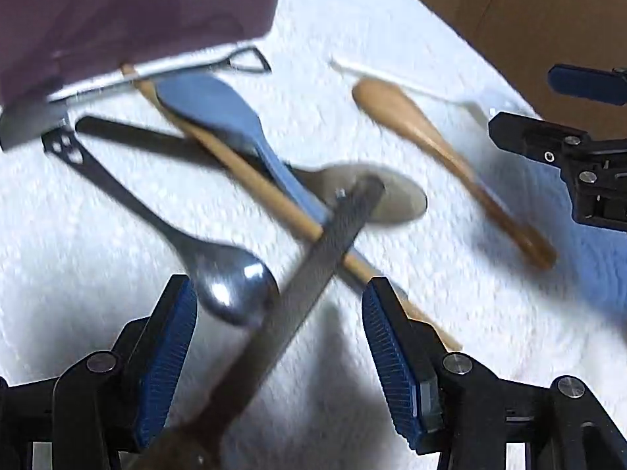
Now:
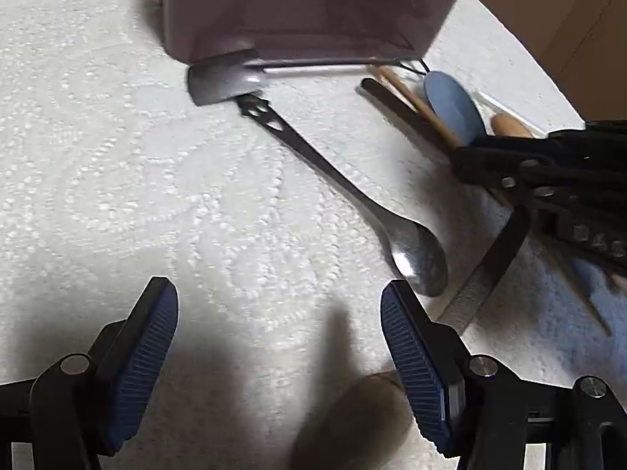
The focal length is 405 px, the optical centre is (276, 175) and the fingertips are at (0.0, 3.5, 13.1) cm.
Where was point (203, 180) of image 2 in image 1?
[7, 232]
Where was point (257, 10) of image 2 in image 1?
[58, 34]
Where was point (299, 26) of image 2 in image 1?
[105, 39]
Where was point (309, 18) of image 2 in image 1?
[115, 27]
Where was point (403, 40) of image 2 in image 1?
[230, 24]
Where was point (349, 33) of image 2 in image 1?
[163, 32]
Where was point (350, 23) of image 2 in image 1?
[162, 21]
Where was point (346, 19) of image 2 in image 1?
[157, 18]
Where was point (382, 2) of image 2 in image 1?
out of view
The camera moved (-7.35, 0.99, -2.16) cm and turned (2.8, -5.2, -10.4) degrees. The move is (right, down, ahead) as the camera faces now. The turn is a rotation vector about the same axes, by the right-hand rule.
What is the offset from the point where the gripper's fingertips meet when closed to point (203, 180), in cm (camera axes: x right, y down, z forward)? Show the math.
Match in image 1: (7, 232)
Lens distortion: too large to triangulate
Depth: about 17.5 cm
Right of the camera = (x - centre x) * depth / focal length = (203 - 276) * 17.5 / 405 = -3.2 cm
Down from the camera = (y - centre y) * depth / focal length = (180 - 175) * 17.5 / 405 = 0.2 cm
Offset = (right, down, depth) - fingertips = (-3.2, 0.2, 17.5) - (0.0, 3.5, 13.1) = (-3.2, -3.3, 4.4) cm
Between the fingers? no
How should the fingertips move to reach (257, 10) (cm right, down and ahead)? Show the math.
Match in image 1: (58, 34)
Lens distortion: too large to triangulate
Depth: about 19.9 cm
Right of the camera: about -1.0 cm
Down from the camera: about -8.6 cm
Offset = (right, down, depth) - fingertips = (-1.0, -8.6, 19.9) - (0.0, 3.5, 13.1) = (-1.0, -12.1, 6.8) cm
Between the fingers? no
